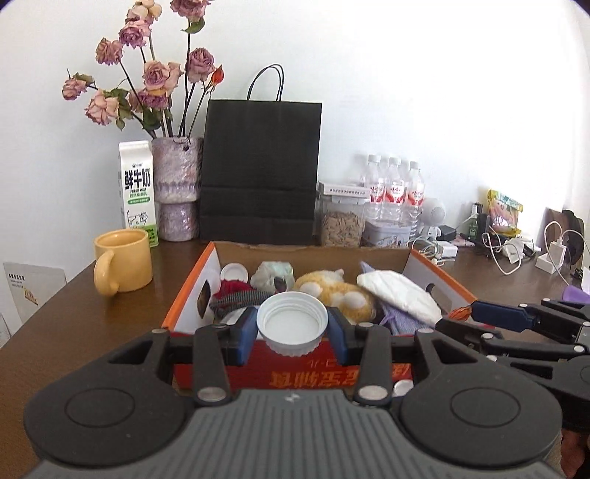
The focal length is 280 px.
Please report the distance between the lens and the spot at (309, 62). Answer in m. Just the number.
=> 0.595
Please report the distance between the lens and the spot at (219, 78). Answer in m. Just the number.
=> 0.406
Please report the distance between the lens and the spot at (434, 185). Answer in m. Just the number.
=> 0.733
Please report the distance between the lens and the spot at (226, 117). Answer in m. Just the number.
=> 0.536
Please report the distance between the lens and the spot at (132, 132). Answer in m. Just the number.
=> 0.602
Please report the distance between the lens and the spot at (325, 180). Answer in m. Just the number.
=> 0.704
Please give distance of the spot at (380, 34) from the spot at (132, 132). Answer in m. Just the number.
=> 0.737
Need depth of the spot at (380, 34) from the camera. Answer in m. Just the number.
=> 0.573
